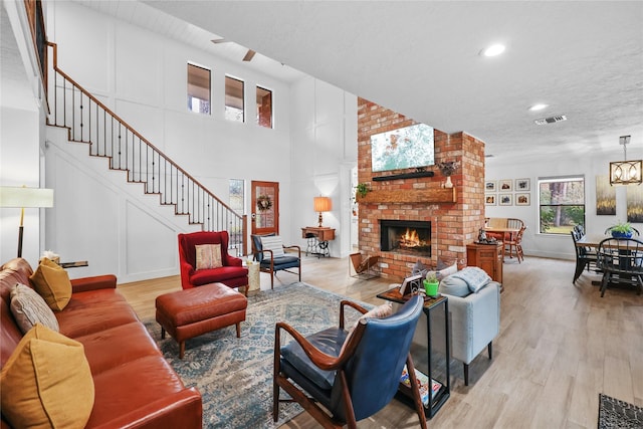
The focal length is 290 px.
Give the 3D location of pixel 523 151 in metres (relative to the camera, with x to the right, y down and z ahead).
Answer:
(4.39, -1.37, 6.20)

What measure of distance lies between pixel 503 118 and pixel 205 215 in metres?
6.25

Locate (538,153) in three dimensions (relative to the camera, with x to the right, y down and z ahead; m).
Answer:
(4.88, -1.38, 6.45)

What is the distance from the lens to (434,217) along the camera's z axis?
4762 millimetres

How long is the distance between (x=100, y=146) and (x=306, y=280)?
4.86 meters

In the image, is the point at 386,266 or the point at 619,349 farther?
the point at 386,266

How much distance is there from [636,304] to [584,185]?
4.01 meters

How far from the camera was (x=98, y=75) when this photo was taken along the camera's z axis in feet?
18.7

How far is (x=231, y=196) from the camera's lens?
25.2 ft

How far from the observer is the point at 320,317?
347 cm

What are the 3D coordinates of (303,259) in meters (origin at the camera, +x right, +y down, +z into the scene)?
(-0.45, 1.16, 7.33)

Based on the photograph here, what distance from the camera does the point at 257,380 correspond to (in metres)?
2.25

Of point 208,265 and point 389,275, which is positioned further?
point 389,275

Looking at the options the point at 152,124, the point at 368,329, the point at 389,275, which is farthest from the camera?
the point at 152,124

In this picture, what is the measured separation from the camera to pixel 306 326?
3240 millimetres

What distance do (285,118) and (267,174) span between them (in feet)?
6.36

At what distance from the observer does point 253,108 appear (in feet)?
26.5

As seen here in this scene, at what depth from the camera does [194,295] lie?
9.37ft

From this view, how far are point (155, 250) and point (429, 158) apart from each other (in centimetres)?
528

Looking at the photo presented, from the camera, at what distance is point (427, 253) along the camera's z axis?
503 centimetres

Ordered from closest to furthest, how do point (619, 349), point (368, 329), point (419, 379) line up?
point (368, 329)
point (419, 379)
point (619, 349)

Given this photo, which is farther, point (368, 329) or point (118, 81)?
point (118, 81)

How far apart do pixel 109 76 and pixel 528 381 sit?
26.4 ft
